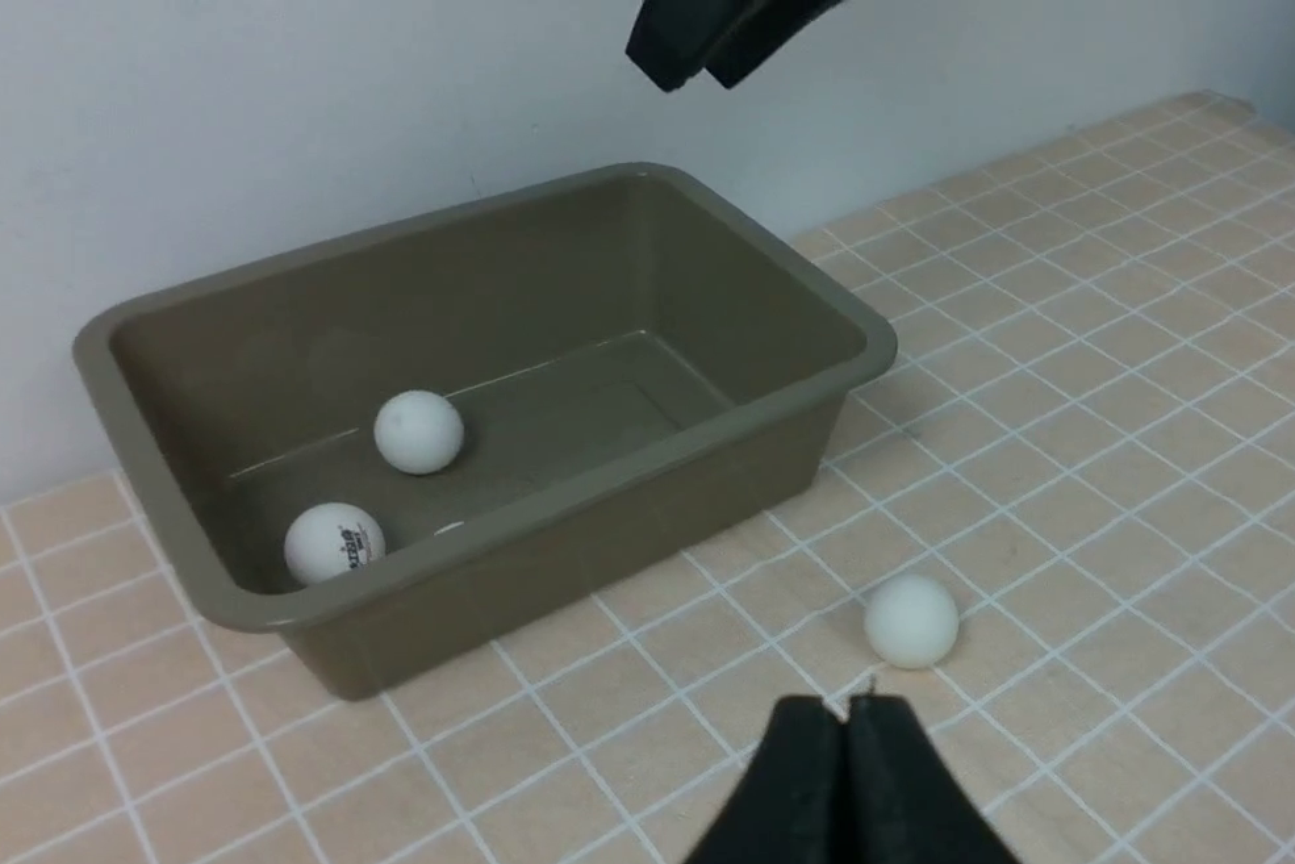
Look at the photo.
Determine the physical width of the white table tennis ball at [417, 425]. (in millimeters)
Roughly 41 millimeters.

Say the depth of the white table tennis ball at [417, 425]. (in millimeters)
Maybe 576 millimeters.

